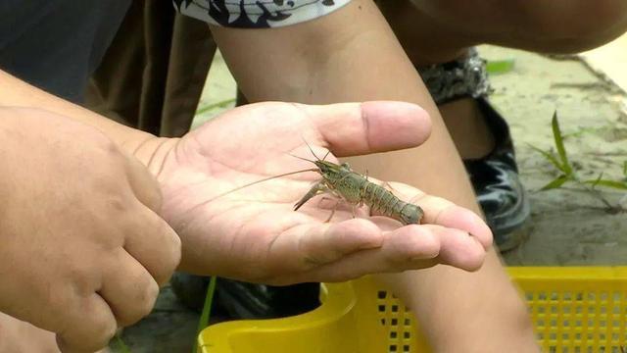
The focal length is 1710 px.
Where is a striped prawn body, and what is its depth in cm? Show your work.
Pixel: (361, 192)
Edge pixels: (311, 161), (421, 216)
Apparent span = √((421 − 311)² + (216 − 161)²) = 123 px
Actual span ≈ 6.1 cm
Depth = focal length × actual span ÷ apparent span = 1710 × 6.1 ÷ 123 = 84.8 cm
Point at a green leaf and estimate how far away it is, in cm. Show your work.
Pixel: (560, 144)
Edge pixels: (554, 113), (568, 175)
Apparent span = √((568 − 554)² + (175 − 113)²) = 64 px
Actual span ≈ 4.9 cm
Depth = focal length × actual span ÷ apparent span = 1710 × 4.9 ÷ 64 = 130.9 cm
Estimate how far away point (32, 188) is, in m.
0.69
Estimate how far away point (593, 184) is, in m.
1.31
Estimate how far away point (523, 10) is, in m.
1.12
